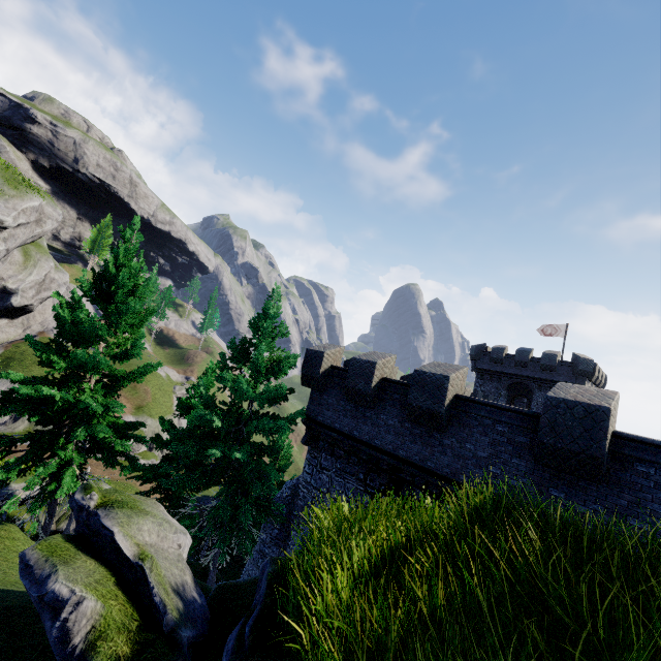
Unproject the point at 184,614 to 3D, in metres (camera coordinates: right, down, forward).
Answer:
(-1.90, 3.69, 4.30)

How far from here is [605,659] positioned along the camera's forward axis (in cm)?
211

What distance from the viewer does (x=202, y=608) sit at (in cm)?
480

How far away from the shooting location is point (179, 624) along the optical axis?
4.05 meters

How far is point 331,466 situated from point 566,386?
9.42 meters

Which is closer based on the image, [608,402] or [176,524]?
[176,524]

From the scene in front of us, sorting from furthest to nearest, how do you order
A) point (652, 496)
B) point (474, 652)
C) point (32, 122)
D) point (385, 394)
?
point (32, 122) → point (385, 394) → point (652, 496) → point (474, 652)

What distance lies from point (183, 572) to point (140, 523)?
3.24 ft

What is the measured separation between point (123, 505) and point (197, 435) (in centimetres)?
864

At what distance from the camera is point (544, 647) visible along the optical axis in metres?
2.24

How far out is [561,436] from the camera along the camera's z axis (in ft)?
26.9

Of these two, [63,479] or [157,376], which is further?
[157,376]

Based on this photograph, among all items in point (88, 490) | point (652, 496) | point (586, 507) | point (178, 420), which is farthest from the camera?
point (178, 420)

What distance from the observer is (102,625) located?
3.62m

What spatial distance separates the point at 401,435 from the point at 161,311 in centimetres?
7384

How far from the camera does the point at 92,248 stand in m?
66.2

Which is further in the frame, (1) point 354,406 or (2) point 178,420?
(2) point 178,420

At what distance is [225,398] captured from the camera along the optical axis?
7081 cm

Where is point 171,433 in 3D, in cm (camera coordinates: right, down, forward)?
(-645, 418, 1344)

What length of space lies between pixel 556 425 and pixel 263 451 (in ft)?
38.2

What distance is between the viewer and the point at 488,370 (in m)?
38.2

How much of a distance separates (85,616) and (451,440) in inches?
376

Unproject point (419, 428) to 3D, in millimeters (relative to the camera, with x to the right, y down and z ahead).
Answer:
(3085, 3371, 11414)
